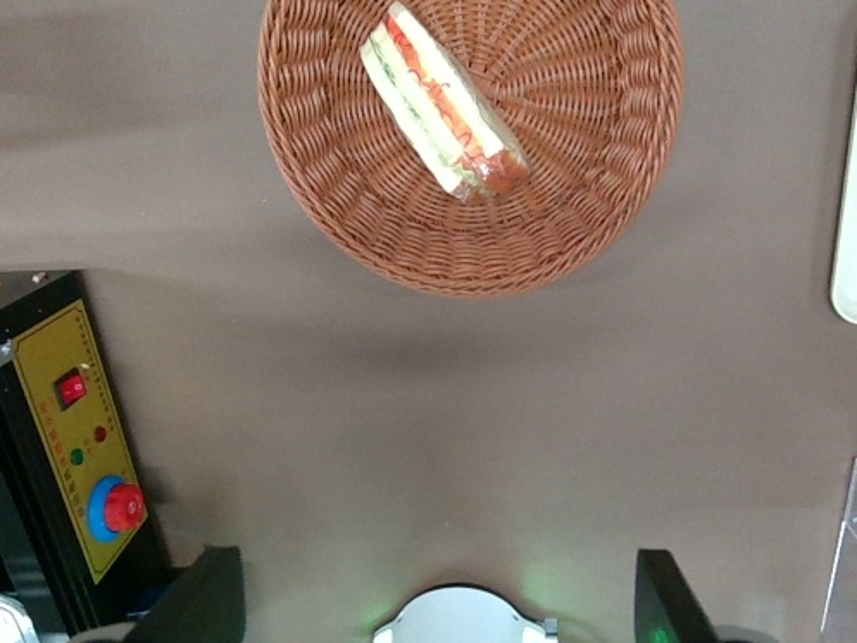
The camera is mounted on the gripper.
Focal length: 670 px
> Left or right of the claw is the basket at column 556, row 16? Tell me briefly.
Right, I think.
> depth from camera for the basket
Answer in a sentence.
I'd say 47.7 cm.
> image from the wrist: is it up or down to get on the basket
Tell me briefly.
In the picture, up.
